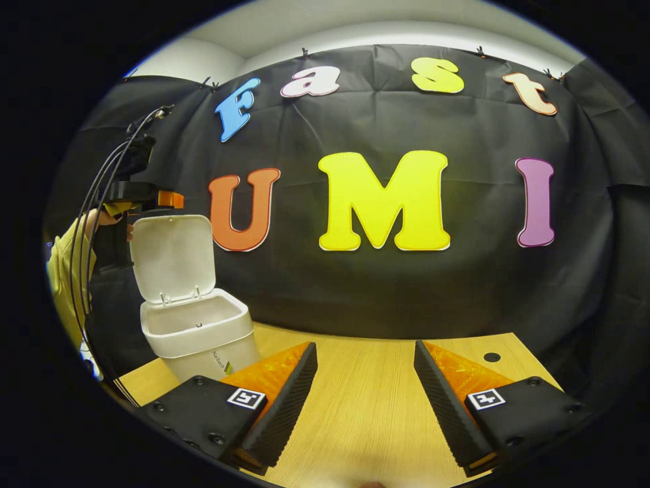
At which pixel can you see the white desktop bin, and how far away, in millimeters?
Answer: (200, 335), 279 mm
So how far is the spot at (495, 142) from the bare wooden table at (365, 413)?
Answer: The estimated distance from the bare wooden table at (365, 413) to the spot at (495, 142) is 864 mm.
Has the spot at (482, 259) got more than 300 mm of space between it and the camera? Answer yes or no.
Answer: yes
